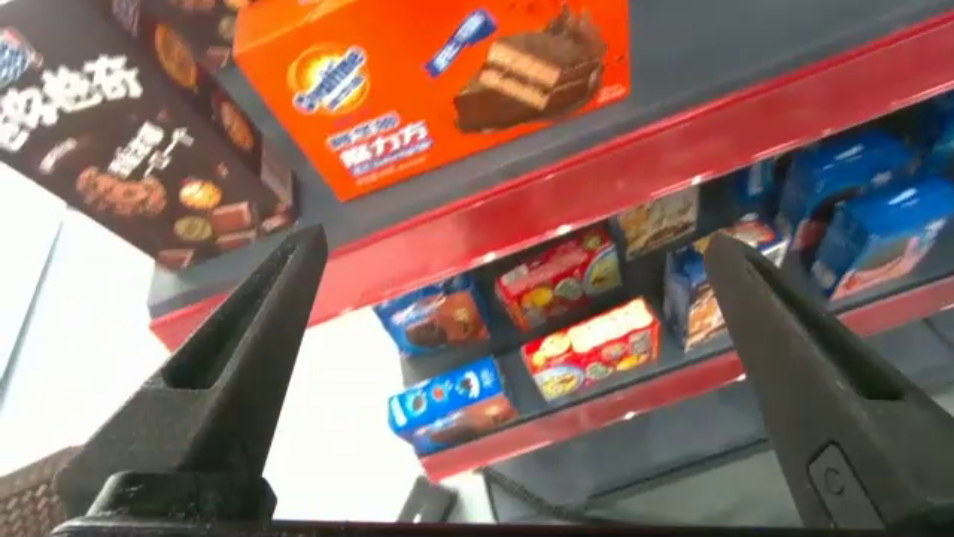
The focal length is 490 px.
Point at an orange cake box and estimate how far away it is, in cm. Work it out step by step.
Position in the image: (433, 82)
Endpoints: (264, 100), (614, 100)
Apparent span = 614 − 264 = 350 px
True span ≈ 17.8 cm
Distance = focal length × true span ÷ apparent span = 490 × 17.8 ÷ 350 = 24.9 cm
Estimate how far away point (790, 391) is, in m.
0.088
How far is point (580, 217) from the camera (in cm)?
27.2
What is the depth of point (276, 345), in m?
0.095
